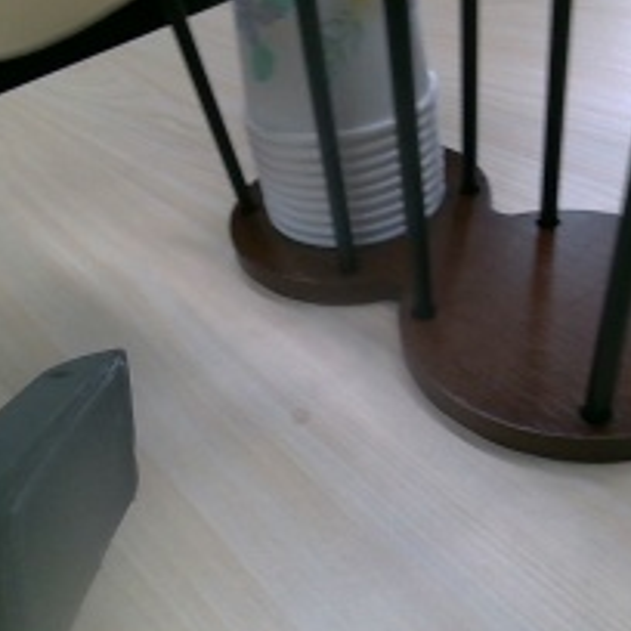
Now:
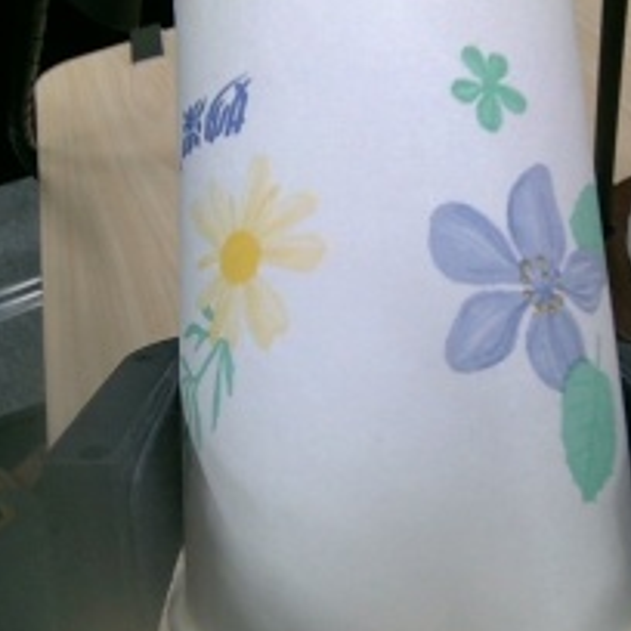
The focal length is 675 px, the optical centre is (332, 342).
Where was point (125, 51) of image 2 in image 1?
out of view
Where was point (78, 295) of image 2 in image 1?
out of view
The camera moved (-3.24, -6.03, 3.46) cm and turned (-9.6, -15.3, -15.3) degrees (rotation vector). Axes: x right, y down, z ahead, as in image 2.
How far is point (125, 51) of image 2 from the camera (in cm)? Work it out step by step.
In image 1: out of view, so can't triangulate
Depth: about 42.4 cm
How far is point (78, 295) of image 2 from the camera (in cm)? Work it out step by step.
In image 1: out of view, so can't triangulate
Depth: about 27.3 cm
